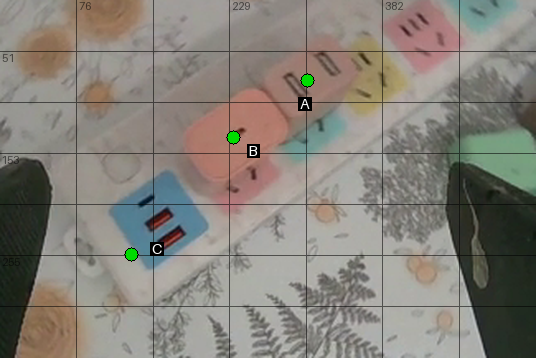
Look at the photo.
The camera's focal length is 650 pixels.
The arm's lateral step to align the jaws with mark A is 27 mm to the right.
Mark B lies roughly 119 mm from the fingertips.
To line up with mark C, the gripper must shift left.
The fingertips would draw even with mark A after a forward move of 102 mm.
